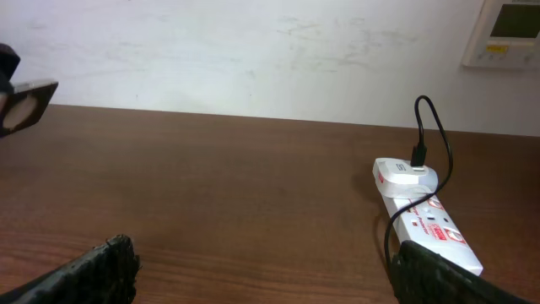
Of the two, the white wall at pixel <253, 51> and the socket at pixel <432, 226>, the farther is the white wall.
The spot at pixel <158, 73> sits 59.7 cm from the camera.
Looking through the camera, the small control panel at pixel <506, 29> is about 48.9 cm away.
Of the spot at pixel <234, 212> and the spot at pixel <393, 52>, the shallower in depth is the spot at pixel <234, 212>.
